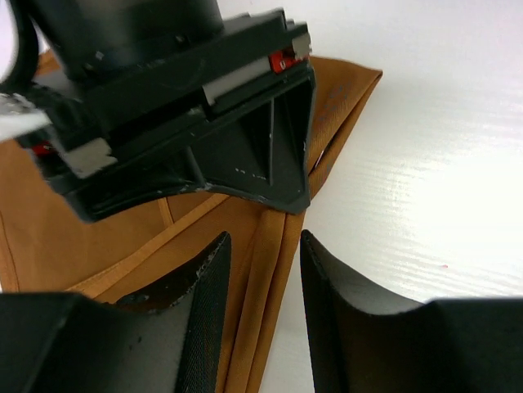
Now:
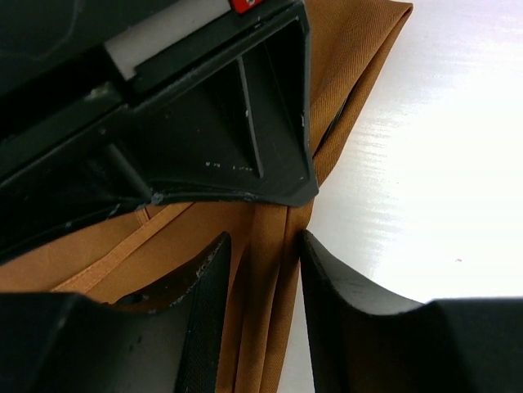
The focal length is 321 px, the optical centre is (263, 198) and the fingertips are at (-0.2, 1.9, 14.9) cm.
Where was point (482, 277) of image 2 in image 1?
[465, 281]
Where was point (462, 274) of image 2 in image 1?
[449, 278]
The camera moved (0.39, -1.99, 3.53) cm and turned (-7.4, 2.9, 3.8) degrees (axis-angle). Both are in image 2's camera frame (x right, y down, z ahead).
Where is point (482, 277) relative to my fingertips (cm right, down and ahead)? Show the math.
In image 1: (465, 281)
Lens distortion: small
Corrected for the turn = (465, 281) rotated by (7.4, -2.9, -3.8) degrees = (442, 224)
Disparity in y = 224 - 277 = -53 px
Pixels from centre = 224 - 198 = 26 px
Depth = (focal length * move down - pixels from centre * move ahead) / disparity = (321 * (-1.99) - 26 * 3.53) / (-53) = (-638.79 - 91.78) / (-53) = -730.57 / (-53) = 13.8 cm
Right of the camera ~ 9.6 cm
Down from the camera ~ 3.4 cm
Offset = (right, down, depth) - fingertips = (9.6, 3.4, 13.8) - (-0.2, 1.9, 14.9) = (9.8, 1.5, -1.1) cm
Between the fingers? no
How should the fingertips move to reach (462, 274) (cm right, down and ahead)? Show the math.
In image 1: (449, 278)
Lens distortion: small
Corrected for the turn = (449, 278) rotated by (7.4, -2.9, -3.8) degrees = (428, 222)
Disparity in y = 222 - 274 = -52 px
Pixels from centre = 222 - 198 = 24 px
Depth = (focal length * move down - pixels from centre * move ahead) / disparity = (321 * (-1.99) - 24 * 3.53) / (-52) = (-638.79 - 84.72) / (-52) = -723.51 / (-52) = 13.9 cm
Right of the camera ~ 8.8 cm
Down from the camera ~ 3.3 cm
Offset = (right, down, depth) - fingertips = (8.8, 3.3, 13.9) - (-0.2, 1.9, 14.9) = (9.0, 1.4, -1.0) cm
Between the fingers? no
